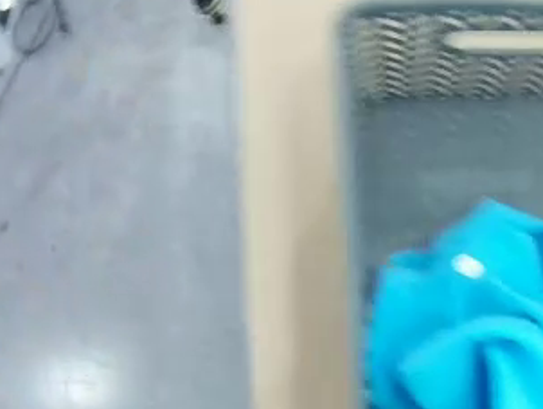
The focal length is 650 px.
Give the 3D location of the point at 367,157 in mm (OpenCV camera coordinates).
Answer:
(66, -33, 446)

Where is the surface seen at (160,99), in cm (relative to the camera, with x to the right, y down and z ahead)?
(-25.3, -23.9, 145.9)

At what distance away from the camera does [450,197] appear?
43.1 centimetres

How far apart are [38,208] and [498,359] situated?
1.35m

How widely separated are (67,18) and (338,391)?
4.627 feet

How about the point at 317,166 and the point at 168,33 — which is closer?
the point at 317,166

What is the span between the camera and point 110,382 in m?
1.33

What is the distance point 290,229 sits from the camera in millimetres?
446

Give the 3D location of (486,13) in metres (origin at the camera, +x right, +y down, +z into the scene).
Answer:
(0.116, -0.109, 0.341)

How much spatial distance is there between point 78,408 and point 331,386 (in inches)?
42.00

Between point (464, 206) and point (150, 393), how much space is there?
1037 mm

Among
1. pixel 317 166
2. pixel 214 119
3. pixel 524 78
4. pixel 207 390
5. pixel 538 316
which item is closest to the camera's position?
pixel 538 316

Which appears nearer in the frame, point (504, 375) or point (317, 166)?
point (504, 375)

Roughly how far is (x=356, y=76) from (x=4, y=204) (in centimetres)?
128.0

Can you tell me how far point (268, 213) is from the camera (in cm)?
45.1

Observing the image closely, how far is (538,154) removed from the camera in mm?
429

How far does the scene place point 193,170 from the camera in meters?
1.41

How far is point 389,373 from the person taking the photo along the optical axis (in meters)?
0.34

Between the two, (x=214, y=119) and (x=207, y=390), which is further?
(x=214, y=119)

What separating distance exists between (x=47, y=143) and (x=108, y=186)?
206 mm

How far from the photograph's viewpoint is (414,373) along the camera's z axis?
306 mm

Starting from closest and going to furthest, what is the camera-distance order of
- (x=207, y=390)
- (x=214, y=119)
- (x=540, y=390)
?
(x=540, y=390) < (x=207, y=390) < (x=214, y=119)

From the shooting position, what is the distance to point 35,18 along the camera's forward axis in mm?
1580
